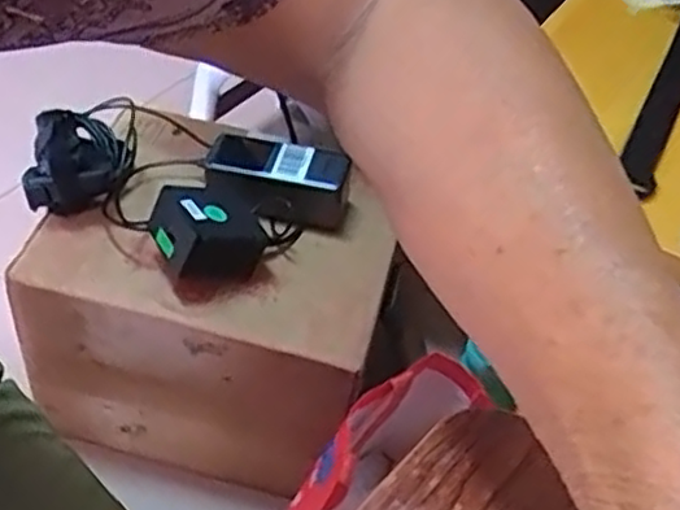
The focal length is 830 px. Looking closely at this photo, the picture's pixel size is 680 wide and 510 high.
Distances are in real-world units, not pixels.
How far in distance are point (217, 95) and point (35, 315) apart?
393 mm

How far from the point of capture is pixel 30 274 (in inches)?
27.90

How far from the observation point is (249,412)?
0.763 m

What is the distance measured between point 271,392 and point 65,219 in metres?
0.249

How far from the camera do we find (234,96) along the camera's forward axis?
101.3 cm

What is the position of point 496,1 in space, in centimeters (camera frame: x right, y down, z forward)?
(4.9, -8.0, 26.7)

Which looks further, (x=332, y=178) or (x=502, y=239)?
(x=332, y=178)

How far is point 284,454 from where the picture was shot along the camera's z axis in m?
0.789

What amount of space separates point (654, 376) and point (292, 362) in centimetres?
52.7

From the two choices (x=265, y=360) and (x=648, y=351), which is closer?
(x=648, y=351)

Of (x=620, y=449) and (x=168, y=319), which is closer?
(x=620, y=449)

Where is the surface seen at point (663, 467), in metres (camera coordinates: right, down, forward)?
(0.066, 0.043, 0.172)

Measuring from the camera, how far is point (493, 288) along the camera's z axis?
0.728ft

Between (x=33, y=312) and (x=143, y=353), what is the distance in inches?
4.28

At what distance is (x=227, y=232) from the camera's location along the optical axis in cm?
70.9

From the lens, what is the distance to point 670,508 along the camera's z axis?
168mm

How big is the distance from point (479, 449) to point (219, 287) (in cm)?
45.4

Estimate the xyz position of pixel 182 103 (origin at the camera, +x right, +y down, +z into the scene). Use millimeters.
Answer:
(-196, -189, 1022)

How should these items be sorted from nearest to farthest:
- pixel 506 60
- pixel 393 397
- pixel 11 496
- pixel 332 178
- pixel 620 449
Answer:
pixel 620 449 < pixel 506 60 < pixel 11 496 < pixel 393 397 < pixel 332 178

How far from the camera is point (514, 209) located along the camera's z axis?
0.730 ft

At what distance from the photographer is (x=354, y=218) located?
2.731 feet

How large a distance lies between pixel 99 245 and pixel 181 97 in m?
0.333

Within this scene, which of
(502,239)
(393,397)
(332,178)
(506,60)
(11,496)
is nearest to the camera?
(502,239)
